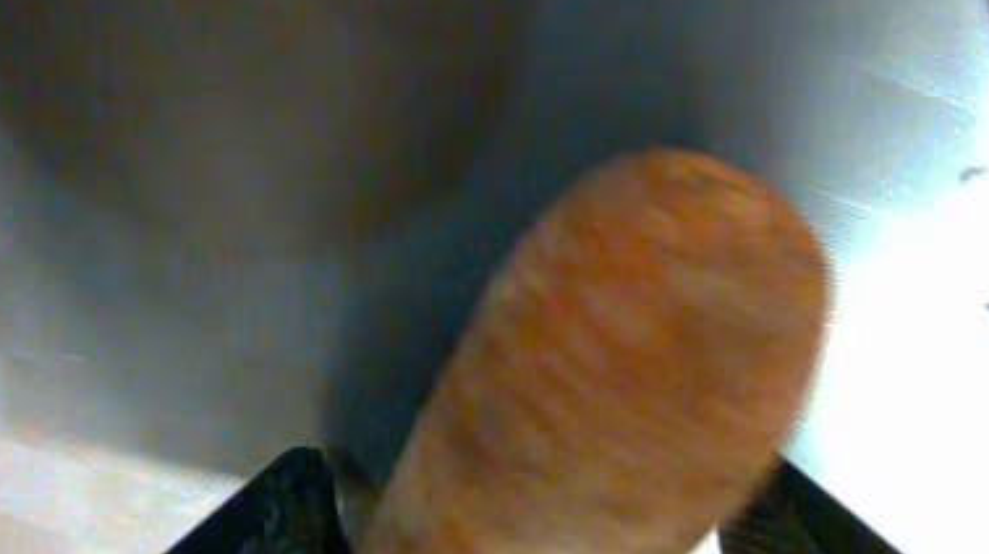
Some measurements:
The left/right gap between the gripper fingers and the carrot measures 1 cm right.
Along the camera's viewing axis, the carrot is 7 cm out.
